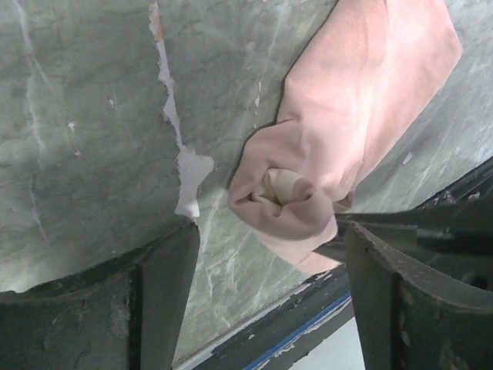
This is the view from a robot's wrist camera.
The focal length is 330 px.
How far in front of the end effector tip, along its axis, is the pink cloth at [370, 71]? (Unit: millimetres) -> 64 mm
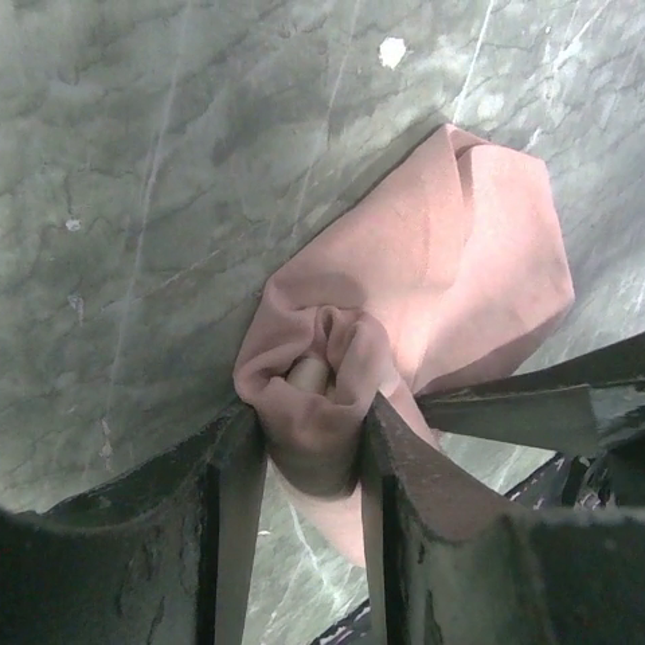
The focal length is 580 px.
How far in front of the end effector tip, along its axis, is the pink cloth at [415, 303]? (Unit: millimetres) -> 26 mm
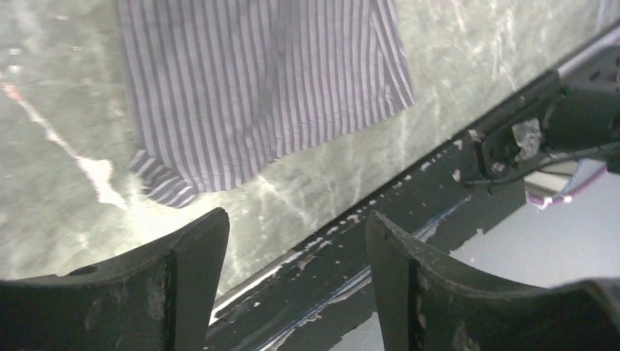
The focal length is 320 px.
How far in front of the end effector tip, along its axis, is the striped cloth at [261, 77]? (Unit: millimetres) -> 104 mm
